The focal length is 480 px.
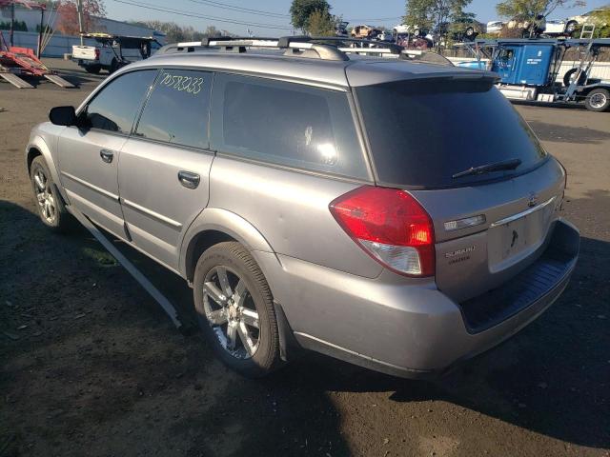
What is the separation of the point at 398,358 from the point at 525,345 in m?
1.62

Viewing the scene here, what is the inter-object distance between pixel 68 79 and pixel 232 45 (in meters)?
21.1

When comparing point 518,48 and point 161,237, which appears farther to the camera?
point 518,48

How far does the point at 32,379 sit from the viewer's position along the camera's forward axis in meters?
2.77

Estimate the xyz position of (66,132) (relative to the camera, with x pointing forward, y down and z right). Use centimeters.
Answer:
(421, -85, -211)

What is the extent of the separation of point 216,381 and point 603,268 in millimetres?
3735

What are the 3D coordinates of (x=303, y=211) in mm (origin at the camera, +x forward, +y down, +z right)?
(2271, -80, -7)

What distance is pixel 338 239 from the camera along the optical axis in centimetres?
216

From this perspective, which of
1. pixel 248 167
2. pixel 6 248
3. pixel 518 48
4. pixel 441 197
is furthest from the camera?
pixel 518 48

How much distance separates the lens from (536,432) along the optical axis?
252 cm

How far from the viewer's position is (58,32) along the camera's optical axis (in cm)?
5225

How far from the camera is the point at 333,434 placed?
246 centimetres

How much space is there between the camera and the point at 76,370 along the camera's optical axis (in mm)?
2855

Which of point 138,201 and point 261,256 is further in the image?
point 138,201

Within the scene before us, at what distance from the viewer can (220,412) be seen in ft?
8.48

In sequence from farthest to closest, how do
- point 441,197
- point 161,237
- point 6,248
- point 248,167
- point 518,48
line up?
point 518,48 → point 6,248 → point 161,237 → point 248,167 → point 441,197

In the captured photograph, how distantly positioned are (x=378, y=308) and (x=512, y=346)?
5.60ft

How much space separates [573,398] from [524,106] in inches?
910

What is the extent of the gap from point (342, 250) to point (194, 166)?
1197 millimetres

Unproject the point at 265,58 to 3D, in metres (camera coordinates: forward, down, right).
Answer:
(2.74, -0.98, -0.23)

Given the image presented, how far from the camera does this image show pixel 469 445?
2.44 m

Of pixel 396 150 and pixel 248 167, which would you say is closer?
pixel 396 150

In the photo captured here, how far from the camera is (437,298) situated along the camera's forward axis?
6.82 ft
